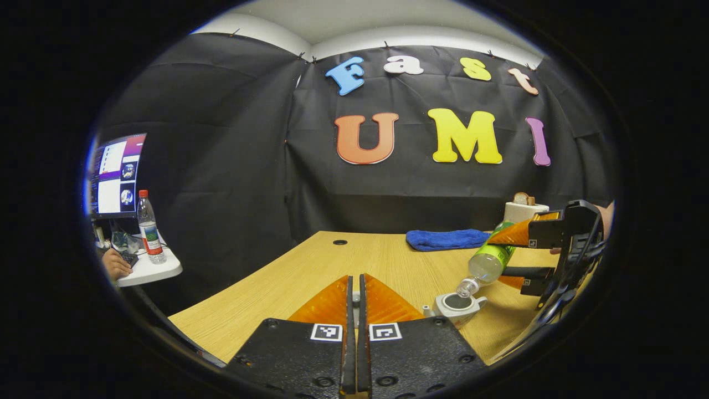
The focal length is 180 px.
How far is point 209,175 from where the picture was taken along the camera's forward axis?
54.9 cm

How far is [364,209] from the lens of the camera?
771 millimetres

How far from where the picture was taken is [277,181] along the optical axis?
0.83 metres

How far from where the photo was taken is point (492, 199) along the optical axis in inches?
23.42

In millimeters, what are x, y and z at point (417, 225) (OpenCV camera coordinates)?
(265, 109, 710)

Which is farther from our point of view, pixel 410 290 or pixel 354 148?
pixel 354 148

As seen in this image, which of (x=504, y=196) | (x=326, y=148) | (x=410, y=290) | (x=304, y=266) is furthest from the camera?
(x=326, y=148)

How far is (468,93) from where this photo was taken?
57.2cm

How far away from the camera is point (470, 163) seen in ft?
2.03

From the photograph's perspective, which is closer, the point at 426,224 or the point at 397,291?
the point at 397,291

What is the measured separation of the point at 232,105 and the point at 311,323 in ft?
3.17

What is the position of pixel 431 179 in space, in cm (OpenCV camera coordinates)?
(31.7, -11.0, 67.9)

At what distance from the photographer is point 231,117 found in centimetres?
58.7

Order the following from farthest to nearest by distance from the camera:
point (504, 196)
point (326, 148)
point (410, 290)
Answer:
point (326, 148), point (504, 196), point (410, 290)

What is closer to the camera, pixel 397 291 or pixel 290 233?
pixel 397 291

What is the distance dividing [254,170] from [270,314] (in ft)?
2.37

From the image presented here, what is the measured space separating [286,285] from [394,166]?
635mm

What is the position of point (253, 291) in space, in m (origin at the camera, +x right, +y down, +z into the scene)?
(-0.204, 0.203, 0.273)

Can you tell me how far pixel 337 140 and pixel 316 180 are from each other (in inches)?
9.53

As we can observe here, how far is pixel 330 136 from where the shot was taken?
0.82 metres

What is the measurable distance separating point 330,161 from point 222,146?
0.53m

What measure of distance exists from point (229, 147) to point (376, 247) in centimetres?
78.3

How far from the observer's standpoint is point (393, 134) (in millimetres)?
725
